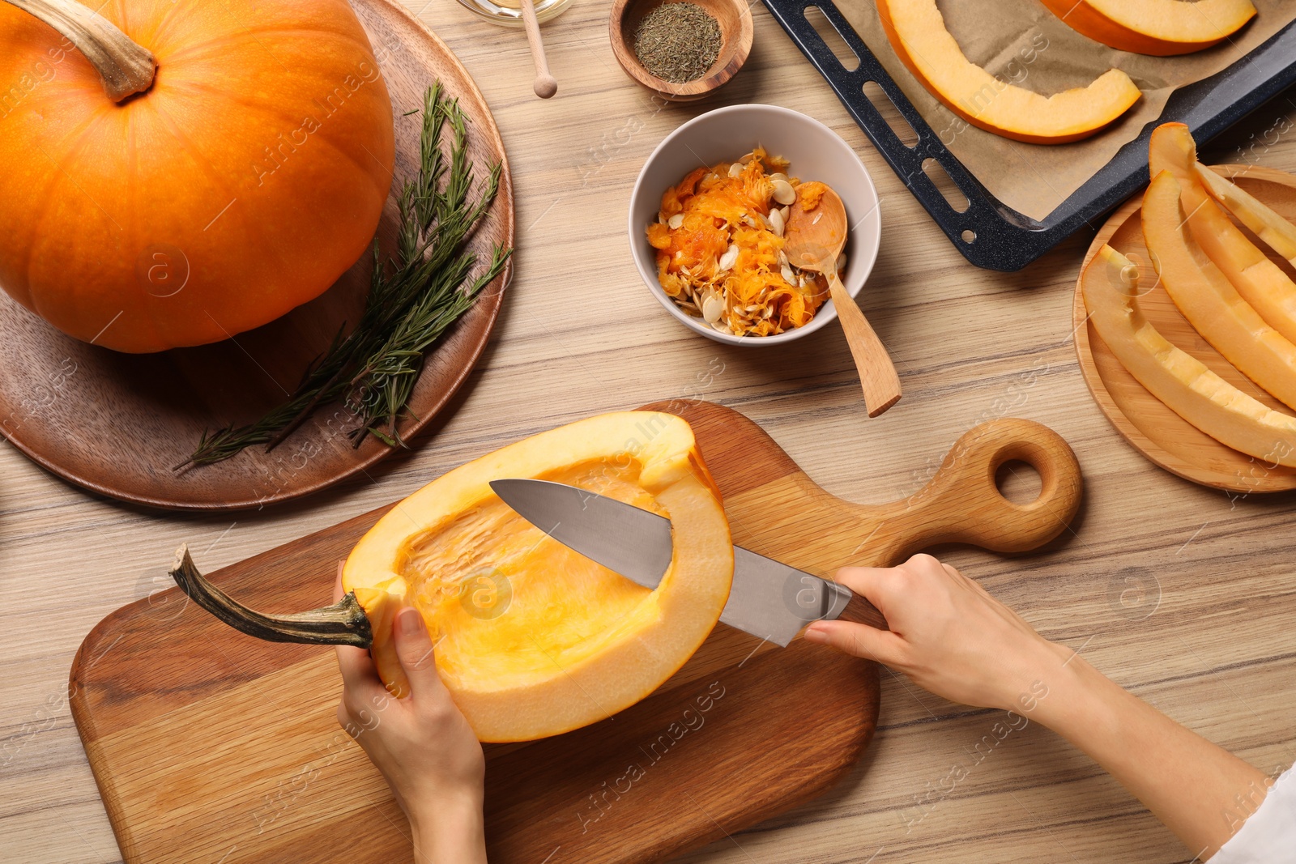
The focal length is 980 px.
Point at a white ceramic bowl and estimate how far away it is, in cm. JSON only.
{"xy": [805, 164], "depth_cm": 56.4}
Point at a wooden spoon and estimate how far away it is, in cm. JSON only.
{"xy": [822, 257], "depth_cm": 54.7}
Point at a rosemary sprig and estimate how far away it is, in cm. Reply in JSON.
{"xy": [393, 300], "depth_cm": 54.3}
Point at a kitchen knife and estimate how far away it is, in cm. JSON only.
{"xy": [650, 559], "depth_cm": 48.2}
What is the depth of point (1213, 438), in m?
0.552
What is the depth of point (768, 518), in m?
0.544
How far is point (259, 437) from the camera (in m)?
0.531
